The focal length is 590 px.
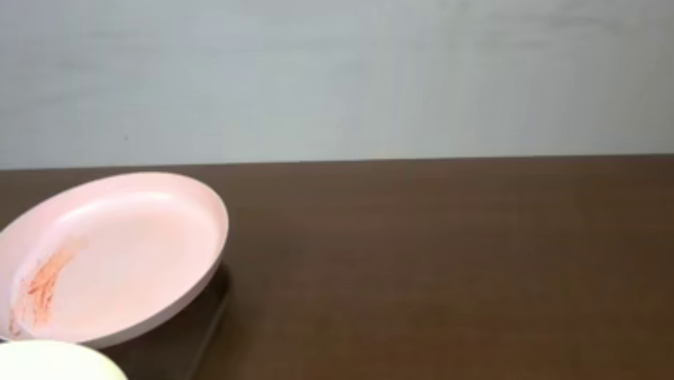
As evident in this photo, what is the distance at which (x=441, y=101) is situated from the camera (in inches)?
23.44

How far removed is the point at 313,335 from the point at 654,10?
41.7 centimetres

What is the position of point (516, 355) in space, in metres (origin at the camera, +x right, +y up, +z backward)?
(0.107, -0.099, -0.345)

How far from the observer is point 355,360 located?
0.356 metres

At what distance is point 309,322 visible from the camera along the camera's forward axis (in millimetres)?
394

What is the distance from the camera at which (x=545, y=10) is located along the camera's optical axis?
54.1 cm

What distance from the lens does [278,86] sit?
61.8 centimetres

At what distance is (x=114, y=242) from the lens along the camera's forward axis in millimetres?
482

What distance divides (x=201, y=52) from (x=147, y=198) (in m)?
0.183

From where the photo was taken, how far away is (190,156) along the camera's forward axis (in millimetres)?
672

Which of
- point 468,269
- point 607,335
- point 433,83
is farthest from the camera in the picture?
point 433,83

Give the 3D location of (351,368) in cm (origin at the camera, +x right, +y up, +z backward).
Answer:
(0.9, -10.7, -35.1)

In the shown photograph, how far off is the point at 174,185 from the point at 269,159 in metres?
0.166

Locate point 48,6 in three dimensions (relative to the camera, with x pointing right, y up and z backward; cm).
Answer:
(-29.4, 18.7, -62.1)

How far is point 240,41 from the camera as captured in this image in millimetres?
604

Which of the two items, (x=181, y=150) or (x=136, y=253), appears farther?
(x=181, y=150)

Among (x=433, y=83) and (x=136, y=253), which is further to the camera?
(x=433, y=83)

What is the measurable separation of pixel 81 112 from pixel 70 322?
0.330 m

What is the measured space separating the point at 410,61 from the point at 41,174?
43.8cm

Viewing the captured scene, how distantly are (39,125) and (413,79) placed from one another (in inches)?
16.78

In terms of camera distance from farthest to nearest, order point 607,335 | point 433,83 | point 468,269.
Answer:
point 433,83 → point 468,269 → point 607,335

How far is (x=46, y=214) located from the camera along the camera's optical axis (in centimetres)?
49.0

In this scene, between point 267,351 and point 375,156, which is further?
point 375,156
